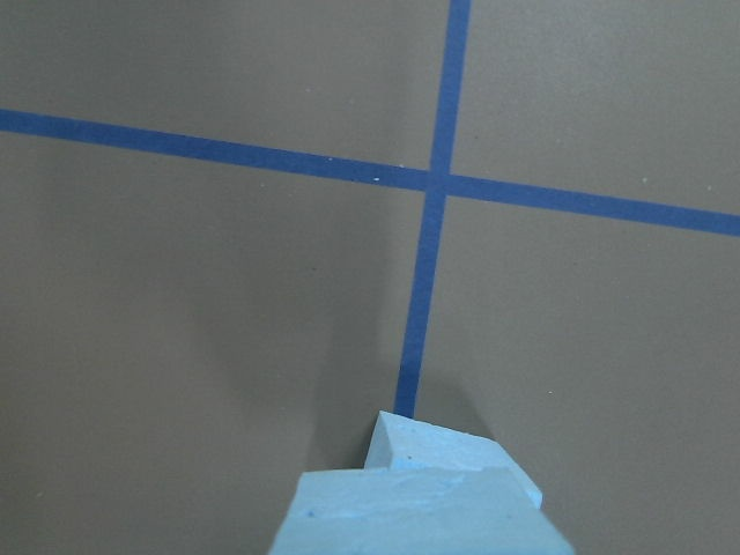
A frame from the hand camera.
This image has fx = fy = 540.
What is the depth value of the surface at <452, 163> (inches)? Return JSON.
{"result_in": 10}
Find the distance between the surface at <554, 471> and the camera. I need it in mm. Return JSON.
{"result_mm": 258}
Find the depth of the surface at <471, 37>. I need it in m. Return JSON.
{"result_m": 0.25}
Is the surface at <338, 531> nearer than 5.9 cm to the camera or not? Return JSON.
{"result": false}
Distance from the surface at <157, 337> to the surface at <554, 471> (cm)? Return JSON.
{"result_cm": 20}
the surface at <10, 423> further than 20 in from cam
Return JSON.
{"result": false}
